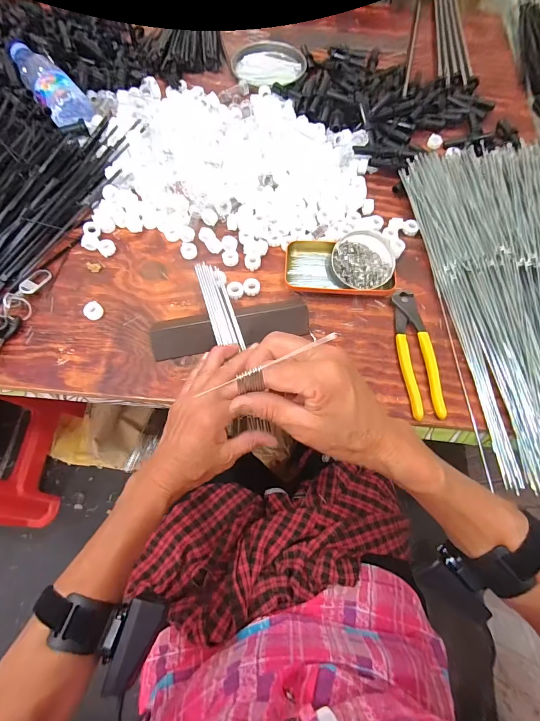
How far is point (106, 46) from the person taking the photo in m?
0.660

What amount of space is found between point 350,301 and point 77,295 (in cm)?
36.4

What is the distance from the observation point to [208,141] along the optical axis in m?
0.557

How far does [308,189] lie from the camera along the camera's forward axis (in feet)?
1.736

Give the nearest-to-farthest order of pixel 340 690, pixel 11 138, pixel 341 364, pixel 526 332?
pixel 341 364 → pixel 340 690 → pixel 526 332 → pixel 11 138

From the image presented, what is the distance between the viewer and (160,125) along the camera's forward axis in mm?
566

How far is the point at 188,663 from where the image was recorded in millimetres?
443

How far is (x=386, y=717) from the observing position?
26.6 cm

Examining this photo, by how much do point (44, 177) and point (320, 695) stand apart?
2.244ft

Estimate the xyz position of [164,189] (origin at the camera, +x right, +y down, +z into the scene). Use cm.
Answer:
(-15.6, -25.3, 53.5)

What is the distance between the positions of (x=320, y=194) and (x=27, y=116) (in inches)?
17.75

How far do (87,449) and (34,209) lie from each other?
840 mm

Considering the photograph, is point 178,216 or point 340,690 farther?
point 178,216

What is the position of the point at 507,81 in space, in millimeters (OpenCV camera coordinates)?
(457, -537, 697)

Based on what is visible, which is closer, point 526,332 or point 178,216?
point 526,332

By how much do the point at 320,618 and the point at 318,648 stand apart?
0.069m

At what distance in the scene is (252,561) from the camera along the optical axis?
480mm

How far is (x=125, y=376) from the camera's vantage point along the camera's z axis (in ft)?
1.453

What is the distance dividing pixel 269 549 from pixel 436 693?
235 mm

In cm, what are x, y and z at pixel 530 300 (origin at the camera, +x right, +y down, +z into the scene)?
(32.1, -7.4, 44.7)

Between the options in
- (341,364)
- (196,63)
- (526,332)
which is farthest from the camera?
(196,63)

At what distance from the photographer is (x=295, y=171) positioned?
534mm

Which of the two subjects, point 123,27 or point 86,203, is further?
point 123,27
